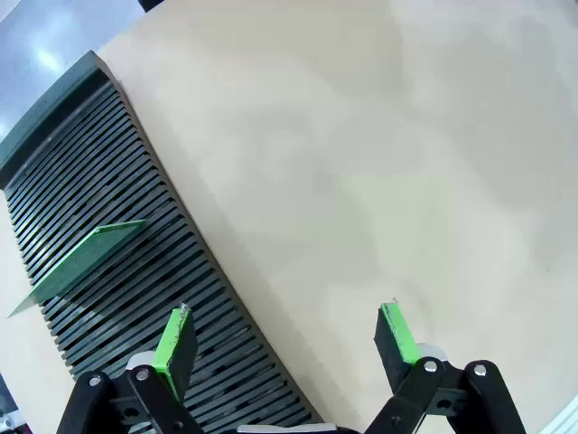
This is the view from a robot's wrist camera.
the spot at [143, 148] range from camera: 24.7cm.
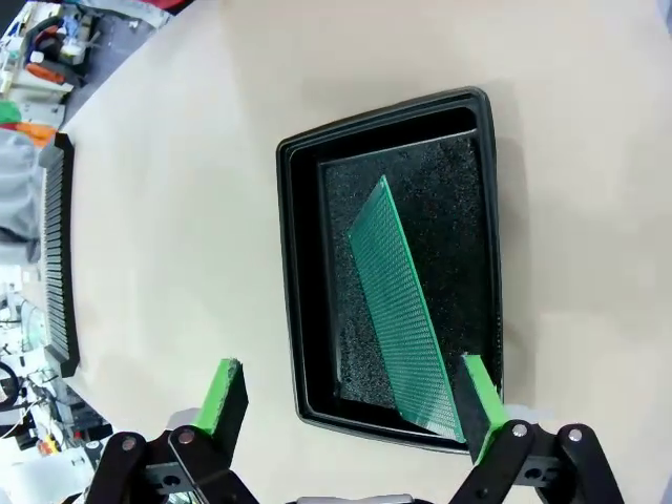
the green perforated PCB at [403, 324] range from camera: 19.0cm.
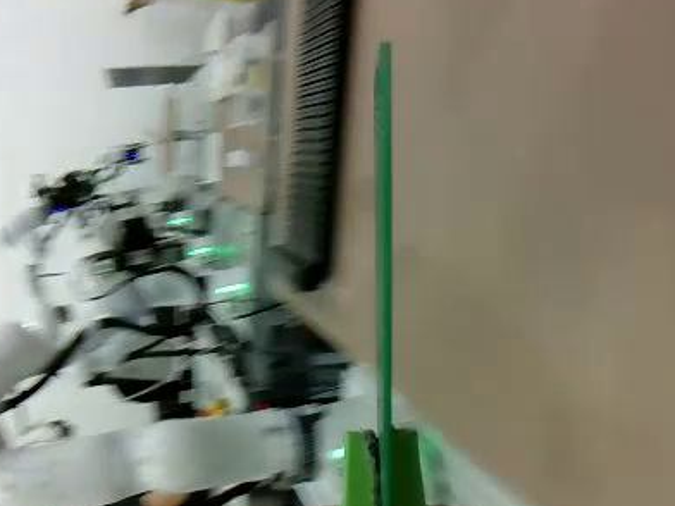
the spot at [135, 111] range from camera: 507.8cm.
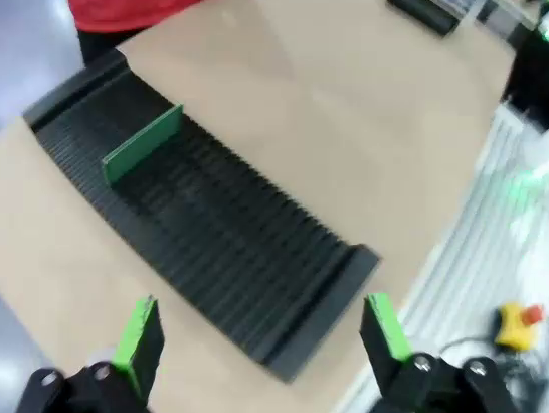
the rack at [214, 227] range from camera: 41.6cm.
